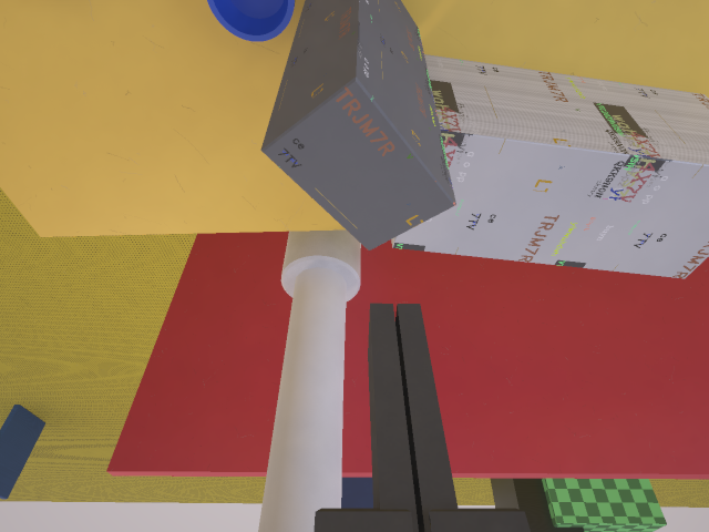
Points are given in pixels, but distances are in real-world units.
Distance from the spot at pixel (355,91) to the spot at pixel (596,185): 20.3 cm
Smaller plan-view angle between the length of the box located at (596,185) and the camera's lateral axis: 7°
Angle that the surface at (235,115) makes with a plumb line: 90°
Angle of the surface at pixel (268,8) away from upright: 89°
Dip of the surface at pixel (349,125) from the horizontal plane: 0°
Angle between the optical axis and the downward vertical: 48°
